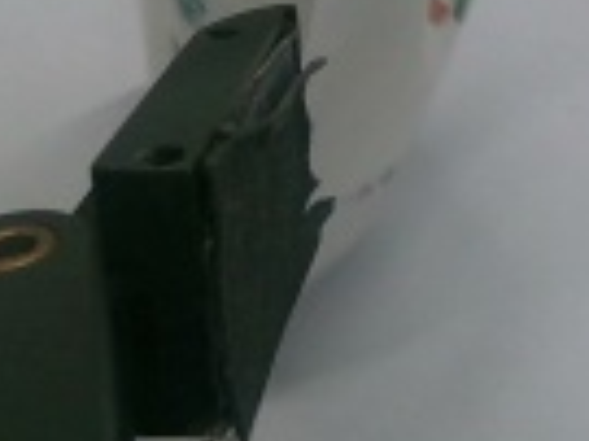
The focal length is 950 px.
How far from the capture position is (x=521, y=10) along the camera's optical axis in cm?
21.2

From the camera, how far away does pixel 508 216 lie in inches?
7.23

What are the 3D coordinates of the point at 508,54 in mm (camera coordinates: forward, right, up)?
(205, 48, 37)

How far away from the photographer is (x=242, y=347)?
0.283 ft

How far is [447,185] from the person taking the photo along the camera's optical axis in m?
0.187

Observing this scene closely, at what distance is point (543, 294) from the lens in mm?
176

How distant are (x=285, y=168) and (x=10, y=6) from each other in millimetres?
129

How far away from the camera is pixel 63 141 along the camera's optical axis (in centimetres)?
18.9

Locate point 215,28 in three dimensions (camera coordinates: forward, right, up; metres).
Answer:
(0.100, -0.008, 0.020)

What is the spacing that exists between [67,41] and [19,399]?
146 mm

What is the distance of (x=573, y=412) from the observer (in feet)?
0.540

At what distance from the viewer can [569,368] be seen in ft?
0.552

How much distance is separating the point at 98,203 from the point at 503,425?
0.105m

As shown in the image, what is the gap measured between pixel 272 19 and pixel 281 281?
1.06 inches

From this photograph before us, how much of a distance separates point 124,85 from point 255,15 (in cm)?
9.9

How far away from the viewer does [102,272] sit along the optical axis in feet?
0.256

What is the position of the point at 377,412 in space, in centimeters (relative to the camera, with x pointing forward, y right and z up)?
(16.4, 1.5, -3.2)
